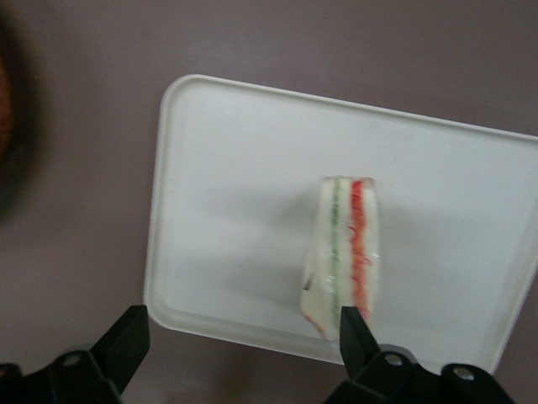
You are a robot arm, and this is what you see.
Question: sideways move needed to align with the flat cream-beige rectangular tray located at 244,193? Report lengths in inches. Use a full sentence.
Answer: The lateral move that lines the hand up with the flat cream-beige rectangular tray located at 244,193 is 0.6 in left.

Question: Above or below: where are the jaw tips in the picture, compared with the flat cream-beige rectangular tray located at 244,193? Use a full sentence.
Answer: The jaw tips appear below the flat cream-beige rectangular tray located at 244,193 in the picture.

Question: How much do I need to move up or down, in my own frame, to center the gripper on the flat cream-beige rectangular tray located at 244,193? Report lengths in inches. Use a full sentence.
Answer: For the arm to point straight at the flat cream-beige rectangular tray located at 244,193, its up/down shift in the gripper's own frame is 1.5 in up.

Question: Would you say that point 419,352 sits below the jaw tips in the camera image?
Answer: Yes.

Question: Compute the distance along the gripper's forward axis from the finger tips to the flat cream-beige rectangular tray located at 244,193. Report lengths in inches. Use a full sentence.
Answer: Along where the gripper points, the separation between its tips and the flat cream-beige rectangular tray located at 244,193 is 6.8 in.

